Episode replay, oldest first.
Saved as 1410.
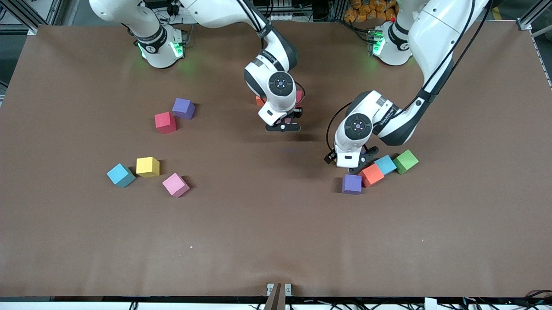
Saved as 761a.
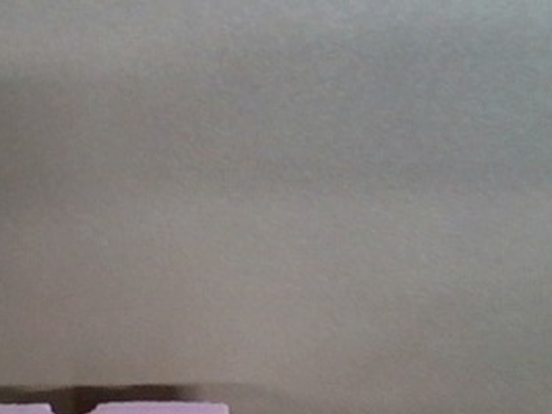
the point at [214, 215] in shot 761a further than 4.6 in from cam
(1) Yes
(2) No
(1) Yes
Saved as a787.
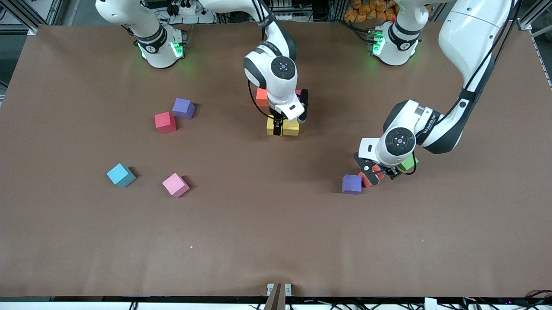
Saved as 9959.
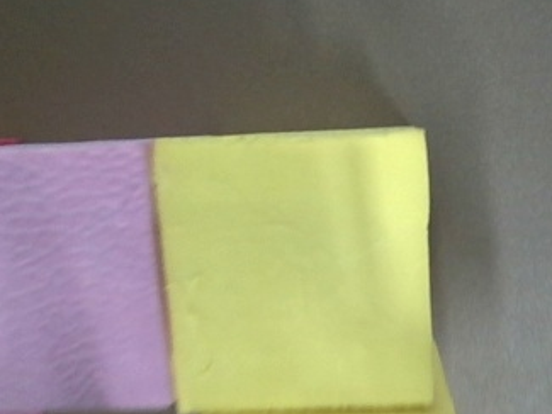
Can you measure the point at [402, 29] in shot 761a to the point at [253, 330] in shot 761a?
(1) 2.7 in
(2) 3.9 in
(1) 2.7 in
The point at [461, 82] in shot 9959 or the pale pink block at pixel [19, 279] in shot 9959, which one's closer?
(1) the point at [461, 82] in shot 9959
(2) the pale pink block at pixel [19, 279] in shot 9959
(2) the pale pink block at pixel [19, 279] in shot 9959
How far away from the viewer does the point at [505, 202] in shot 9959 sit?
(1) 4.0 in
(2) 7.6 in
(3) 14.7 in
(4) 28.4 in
(2) 7.6 in
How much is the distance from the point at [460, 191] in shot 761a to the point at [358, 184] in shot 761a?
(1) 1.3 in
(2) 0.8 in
(2) 0.8 in
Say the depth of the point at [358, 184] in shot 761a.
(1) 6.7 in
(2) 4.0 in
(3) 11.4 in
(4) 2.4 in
(1) 6.7 in
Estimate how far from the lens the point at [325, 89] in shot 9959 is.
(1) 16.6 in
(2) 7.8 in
(2) 7.8 in
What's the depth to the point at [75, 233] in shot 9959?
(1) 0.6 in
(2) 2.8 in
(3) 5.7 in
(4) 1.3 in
(3) 5.7 in
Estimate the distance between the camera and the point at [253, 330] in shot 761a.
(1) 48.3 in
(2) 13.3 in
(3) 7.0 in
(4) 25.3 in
(3) 7.0 in
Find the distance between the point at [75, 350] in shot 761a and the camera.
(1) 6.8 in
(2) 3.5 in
(1) 6.8 in
